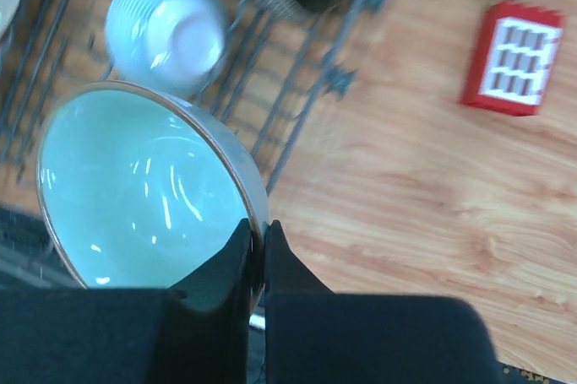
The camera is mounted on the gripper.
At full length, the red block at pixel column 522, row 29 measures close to 10.1cm.
